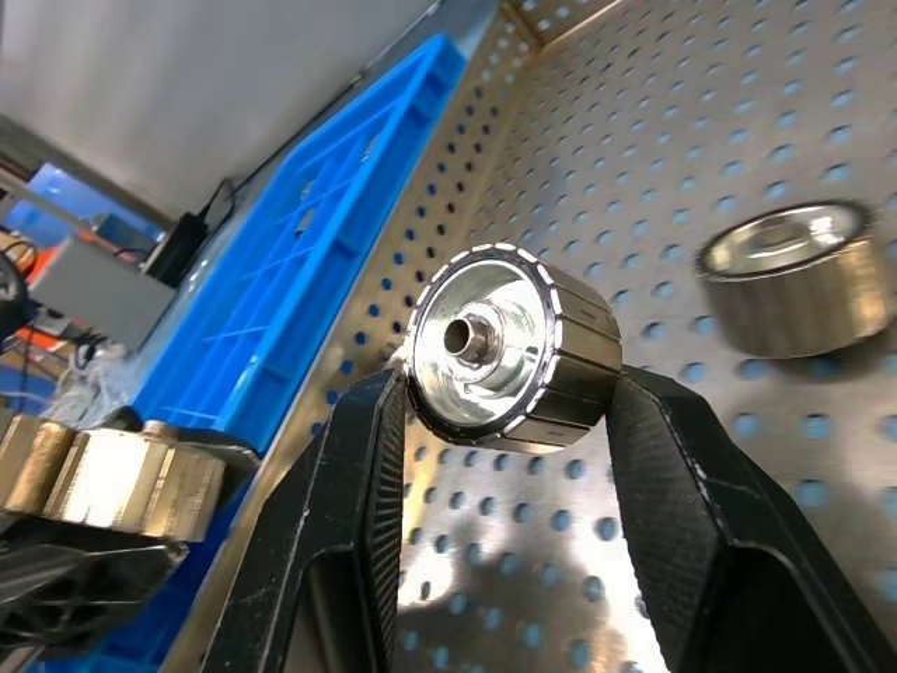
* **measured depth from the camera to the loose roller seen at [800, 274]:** 4.3 in
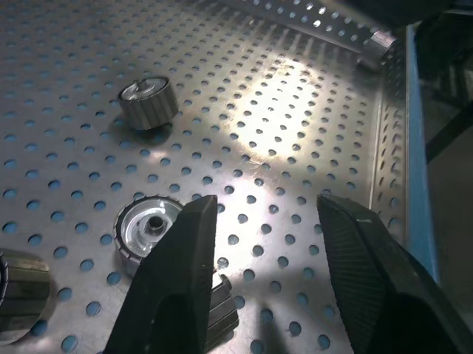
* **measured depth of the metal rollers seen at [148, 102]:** 6.6 in
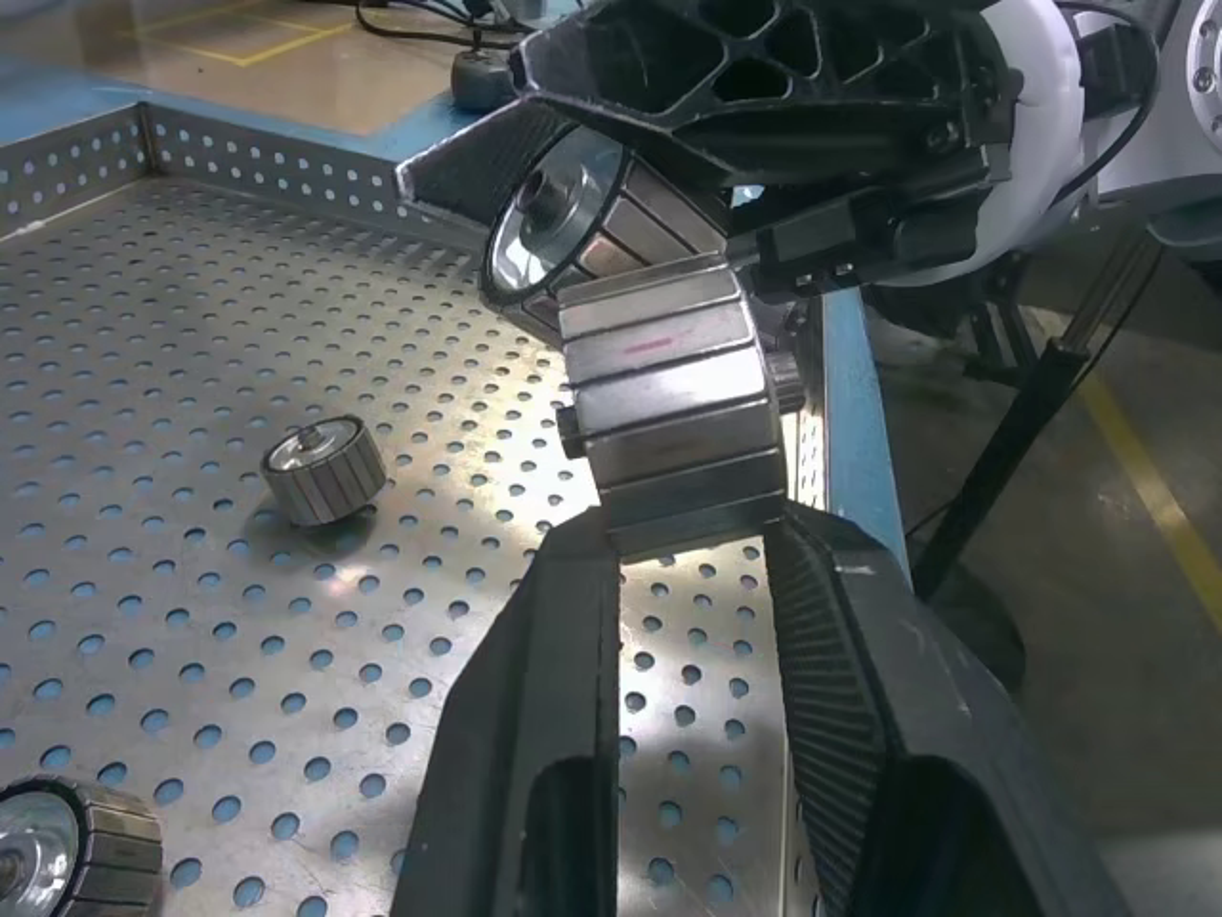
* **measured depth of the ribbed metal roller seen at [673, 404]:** 3.6 in
